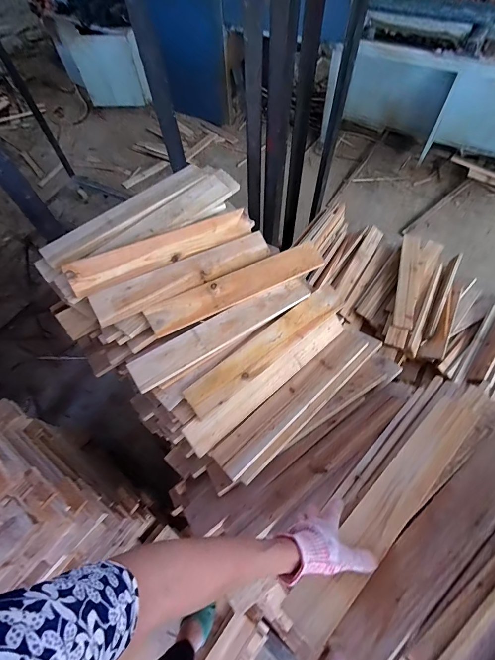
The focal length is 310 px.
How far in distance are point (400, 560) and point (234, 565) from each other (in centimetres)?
31.1

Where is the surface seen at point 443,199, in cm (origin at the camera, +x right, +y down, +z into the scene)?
(132.3, -88.4, 209.5)

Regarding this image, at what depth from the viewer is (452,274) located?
1331 millimetres

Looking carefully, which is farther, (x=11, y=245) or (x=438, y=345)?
(x=11, y=245)

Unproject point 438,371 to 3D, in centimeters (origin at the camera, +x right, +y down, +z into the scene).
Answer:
(74.7, 16.2, 121.3)

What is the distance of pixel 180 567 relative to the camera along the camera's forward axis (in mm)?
335

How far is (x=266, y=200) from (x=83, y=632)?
42.87 inches

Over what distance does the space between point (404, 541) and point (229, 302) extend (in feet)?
1.951

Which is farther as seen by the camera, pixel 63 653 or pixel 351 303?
pixel 351 303

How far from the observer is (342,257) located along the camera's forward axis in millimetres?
1418

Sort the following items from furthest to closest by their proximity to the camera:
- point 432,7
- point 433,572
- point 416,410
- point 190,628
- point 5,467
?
point 432,7 > point 190,628 > point 416,410 > point 5,467 > point 433,572

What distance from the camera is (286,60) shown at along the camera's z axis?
2.368 feet

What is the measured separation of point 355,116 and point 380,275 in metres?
1.499

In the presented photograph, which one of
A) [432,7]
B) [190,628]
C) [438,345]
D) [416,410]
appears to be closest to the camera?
[416,410]

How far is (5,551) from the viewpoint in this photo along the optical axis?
19.27 inches

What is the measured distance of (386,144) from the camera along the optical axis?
7.659 feet

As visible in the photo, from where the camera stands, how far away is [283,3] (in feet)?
2.116

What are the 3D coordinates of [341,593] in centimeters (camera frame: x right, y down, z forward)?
(14.5, 40.6, 47.8)

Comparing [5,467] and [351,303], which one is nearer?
[5,467]

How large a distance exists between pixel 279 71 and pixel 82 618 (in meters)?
1.001

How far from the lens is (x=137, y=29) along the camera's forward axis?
1.975ft

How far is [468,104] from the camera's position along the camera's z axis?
76.51 inches

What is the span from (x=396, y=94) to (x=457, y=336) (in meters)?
1.617
